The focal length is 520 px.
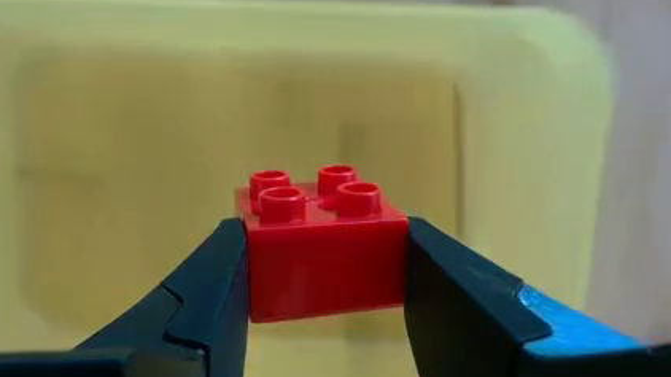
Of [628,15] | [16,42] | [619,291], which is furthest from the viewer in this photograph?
[619,291]

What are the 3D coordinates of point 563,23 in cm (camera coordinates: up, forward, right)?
(5.8, 18.7, 7.9)

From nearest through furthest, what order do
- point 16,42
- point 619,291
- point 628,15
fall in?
1. point 16,42
2. point 628,15
3. point 619,291

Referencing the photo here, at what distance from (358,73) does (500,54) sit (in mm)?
50

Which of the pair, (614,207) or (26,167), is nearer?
(26,167)

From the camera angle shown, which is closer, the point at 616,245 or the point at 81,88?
the point at 81,88

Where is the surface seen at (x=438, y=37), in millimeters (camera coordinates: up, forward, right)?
(52, 182, 35)

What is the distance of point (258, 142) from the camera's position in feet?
0.597

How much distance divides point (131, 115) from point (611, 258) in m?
0.184

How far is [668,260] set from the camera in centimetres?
20.9

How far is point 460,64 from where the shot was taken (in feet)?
0.606

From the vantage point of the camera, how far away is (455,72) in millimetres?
185

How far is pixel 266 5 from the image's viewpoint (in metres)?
0.174

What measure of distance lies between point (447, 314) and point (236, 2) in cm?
13.1

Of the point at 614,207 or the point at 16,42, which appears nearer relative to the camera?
the point at 16,42

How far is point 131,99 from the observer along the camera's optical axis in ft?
0.571

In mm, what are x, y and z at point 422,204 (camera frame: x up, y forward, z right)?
(-6, 193, 31)

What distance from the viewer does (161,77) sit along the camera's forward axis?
17.4cm

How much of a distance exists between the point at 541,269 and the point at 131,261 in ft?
0.499

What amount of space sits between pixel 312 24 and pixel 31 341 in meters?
0.154

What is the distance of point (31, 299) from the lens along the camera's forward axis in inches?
7.21

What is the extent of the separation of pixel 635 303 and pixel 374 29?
144mm

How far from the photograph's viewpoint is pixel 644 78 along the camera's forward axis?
19.4 cm
